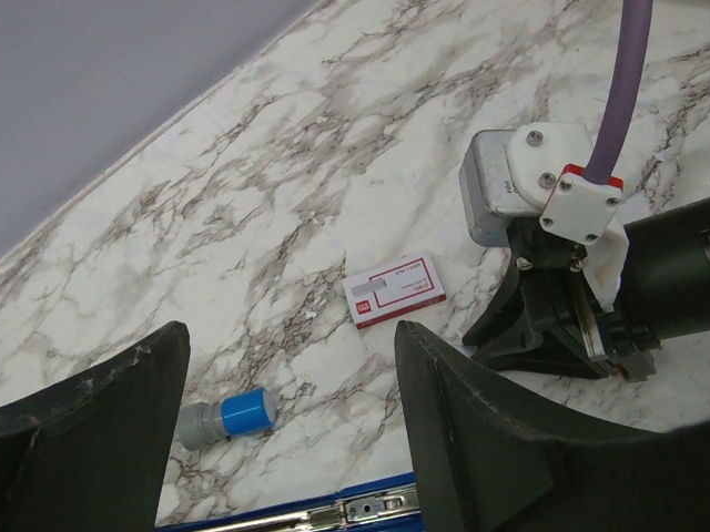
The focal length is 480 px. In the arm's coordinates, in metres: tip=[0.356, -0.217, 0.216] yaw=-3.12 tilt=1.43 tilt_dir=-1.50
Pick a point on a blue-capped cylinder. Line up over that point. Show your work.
Blue-capped cylinder: at (242, 415)
Spot straight below the gripper: (402, 451)
Offset right in the image ≈ -0.102 m
Offset up in the image ≈ 0.026 m
Image right, in the arm's axes = (cos(yaw), sin(yaw)) = (cos(-3.12), sin(-3.12)) = (-1.000, -0.022)
Image up, in the arm's axes = (-sin(yaw), cos(yaw)) = (0.022, -1.000)
Move = offset right × image right + offset up × image up = -0.102 × (-1.000, -0.022) + 0.026 × (0.022, -1.000) = (0.103, -0.024) m
New position = tip + move = (0.356, -0.217) + (0.103, -0.024) = (0.459, -0.241) m
Length of the move = √(0.103² + (-0.024)²) = 0.106 m
Lined up before the move (within 0.02 m)? 0.106 ≥ 0.02, so no
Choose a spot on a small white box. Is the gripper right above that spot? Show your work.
Small white box: at (396, 288)
Spot straight below the gripper: (402, 451)
Offset right in the image ≈ 0.010 m
Offset up in the image ≈ 0.110 m
Image right, in the arm's axes = (cos(yaw), sin(yaw)) = (cos(-3.12), sin(-3.12)) = (-1.000, -0.022)
Image up, in the arm's axes = (-sin(yaw), cos(yaw)) = (0.022, -1.000)
Move = offset right × image right + offset up × image up = 0.010 × (-1.000, -0.022) + 0.110 × (0.022, -1.000) = (-0.008, -0.110) m
New position = tip + move = (0.356, -0.217) + (-0.008, -0.110) = (0.348, -0.327) m
Length of the move = √((-0.008)² + (-0.110)²) = 0.110 m
Lined up (within 0.02 m)? 0.110 ≥ 0.02, so no
